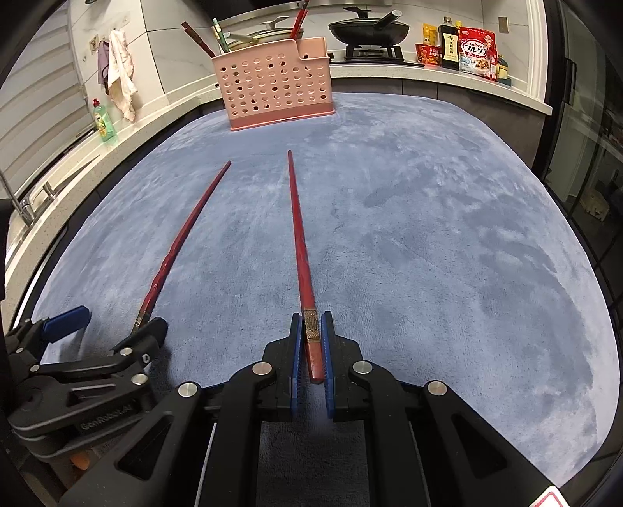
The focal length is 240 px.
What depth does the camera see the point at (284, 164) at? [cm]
24.3 centimeters
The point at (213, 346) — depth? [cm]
12.4 centimeters
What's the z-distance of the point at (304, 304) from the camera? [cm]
13.4 centimeters
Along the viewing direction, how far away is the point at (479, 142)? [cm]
25.6 centimeters
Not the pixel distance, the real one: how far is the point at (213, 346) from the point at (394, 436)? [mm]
109 millimeters
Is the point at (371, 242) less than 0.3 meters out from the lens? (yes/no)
Yes
